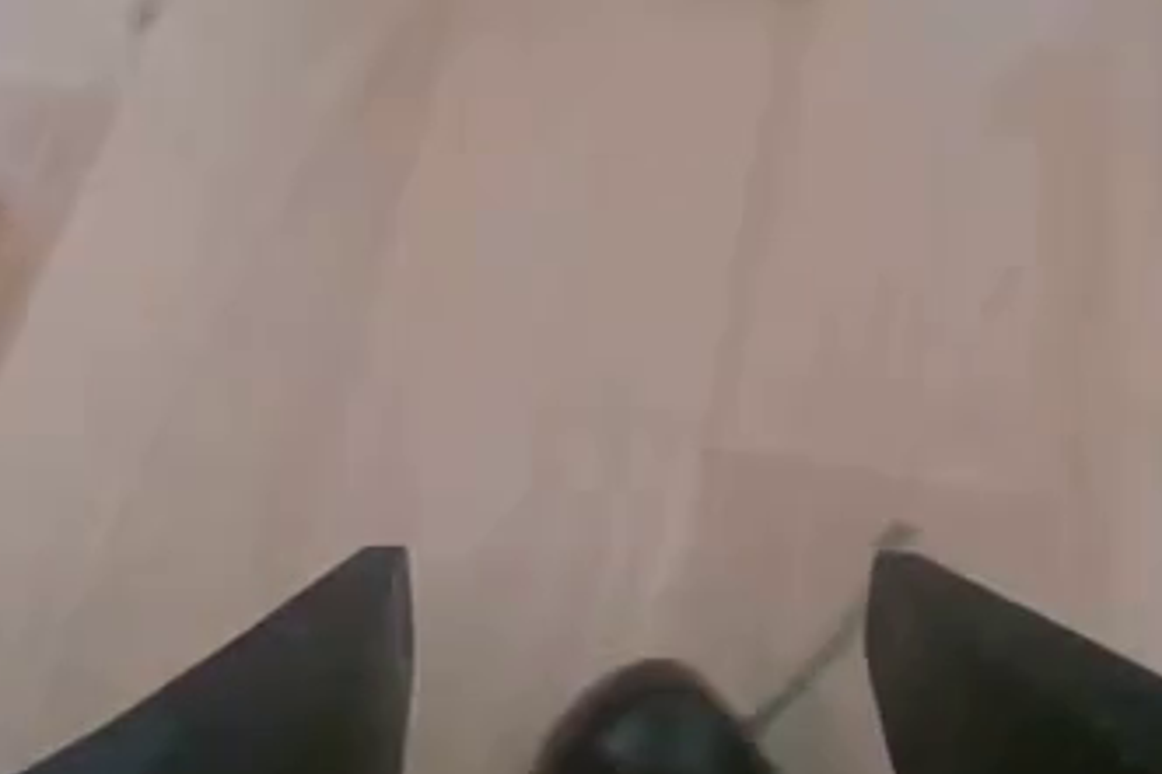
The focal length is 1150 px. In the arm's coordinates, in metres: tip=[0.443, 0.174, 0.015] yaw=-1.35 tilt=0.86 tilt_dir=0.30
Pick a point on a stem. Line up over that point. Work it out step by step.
Stem: at (810, 670)
Going straight down, the gripper lands at: (648, 653)
Offset right in the image: about 0.017 m
Offset up in the image: about 0.002 m
Image right, in the arm's axes = (cos(yaw), sin(yaw)) = (cos(-1.35), sin(-1.35)) = (0.219, -0.976)
Image up, in the arm's axes = (-sin(yaw), cos(yaw)) = (0.976, 0.219)
Move = offset right * image right + offset up * image up = 0.017 * (0.219, -0.976) + 0.002 * (0.976, 0.219) = (0.006, -0.016) m
Goal = tip + move = (0.443, 0.174) + (0.006, -0.016) = (0.449, 0.158) m
Distance to move = sqrt(0.006^2 + (-0.016)^2) = 0.017 m
Lined up already (within 0.02 m)? 0.017 < 0.02, so yes
